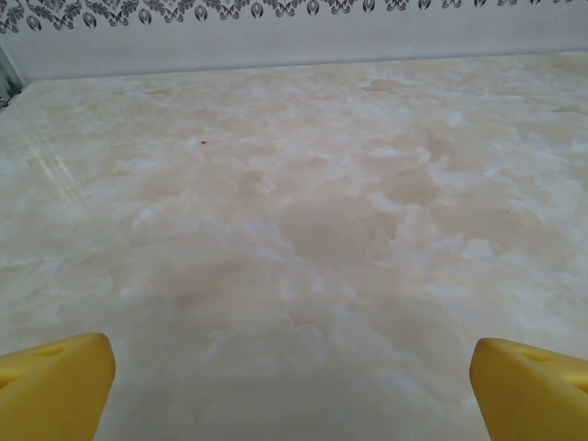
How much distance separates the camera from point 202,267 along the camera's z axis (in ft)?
0.674

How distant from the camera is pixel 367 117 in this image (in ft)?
1.006

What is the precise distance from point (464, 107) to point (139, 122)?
0.933 ft

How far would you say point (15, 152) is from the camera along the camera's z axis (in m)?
0.295

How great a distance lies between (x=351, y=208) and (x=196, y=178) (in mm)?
113

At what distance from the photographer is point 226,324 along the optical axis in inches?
7.10

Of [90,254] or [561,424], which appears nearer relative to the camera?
[561,424]

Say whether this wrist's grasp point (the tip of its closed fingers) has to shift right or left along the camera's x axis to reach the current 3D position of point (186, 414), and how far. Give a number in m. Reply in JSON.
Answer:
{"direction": "left", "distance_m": 0.044}

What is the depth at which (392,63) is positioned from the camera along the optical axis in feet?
1.231

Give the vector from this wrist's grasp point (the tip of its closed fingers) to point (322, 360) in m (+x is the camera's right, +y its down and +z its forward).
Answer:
(0.015, 0.029, 0.072)

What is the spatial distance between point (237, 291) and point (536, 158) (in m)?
0.233

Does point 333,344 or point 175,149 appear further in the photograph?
point 175,149

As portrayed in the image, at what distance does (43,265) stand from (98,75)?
294 mm

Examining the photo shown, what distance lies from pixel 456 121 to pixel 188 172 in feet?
0.718

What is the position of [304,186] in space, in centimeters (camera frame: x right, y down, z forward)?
(1.1, -2.5, 24.9)

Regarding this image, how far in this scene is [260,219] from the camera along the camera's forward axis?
230 millimetres

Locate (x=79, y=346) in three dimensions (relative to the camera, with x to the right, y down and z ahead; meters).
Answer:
(-0.048, 0.028, 0.082)

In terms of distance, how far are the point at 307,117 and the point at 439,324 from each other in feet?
0.669

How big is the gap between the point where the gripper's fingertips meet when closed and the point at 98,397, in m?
0.049

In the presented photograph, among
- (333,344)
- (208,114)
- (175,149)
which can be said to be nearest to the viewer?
(333,344)

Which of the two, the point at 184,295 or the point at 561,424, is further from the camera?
the point at 184,295

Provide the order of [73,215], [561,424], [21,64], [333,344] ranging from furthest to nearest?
[21,64] > [73,215] > [333,344] > [561,424]

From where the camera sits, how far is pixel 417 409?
15.0 centimetres

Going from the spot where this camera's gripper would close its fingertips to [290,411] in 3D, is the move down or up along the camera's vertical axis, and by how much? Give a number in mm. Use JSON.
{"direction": "down", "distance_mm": 45}

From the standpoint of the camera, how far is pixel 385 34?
40.2cm

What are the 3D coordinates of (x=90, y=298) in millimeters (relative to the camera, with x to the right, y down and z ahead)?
(-107, 40, 194)

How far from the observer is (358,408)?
151 mm
